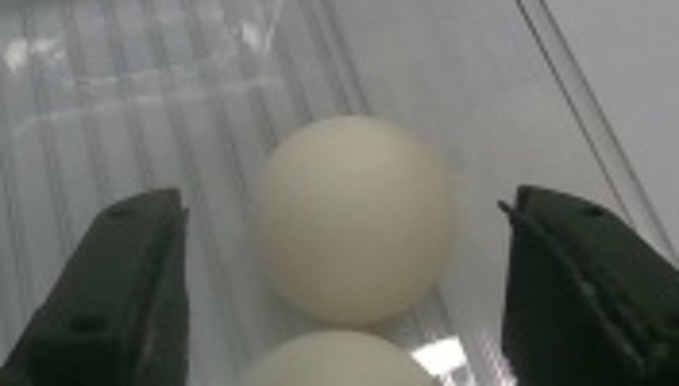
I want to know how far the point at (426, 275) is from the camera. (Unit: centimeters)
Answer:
It's about 16.0 cm away.
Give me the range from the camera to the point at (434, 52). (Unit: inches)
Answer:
8.6 in or so.
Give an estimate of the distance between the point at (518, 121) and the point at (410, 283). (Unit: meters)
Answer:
roughly 0.072 m
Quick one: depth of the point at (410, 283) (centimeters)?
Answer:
Maybe 15.8 cm.
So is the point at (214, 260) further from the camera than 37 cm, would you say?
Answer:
no
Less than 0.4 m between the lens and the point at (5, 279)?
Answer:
yes
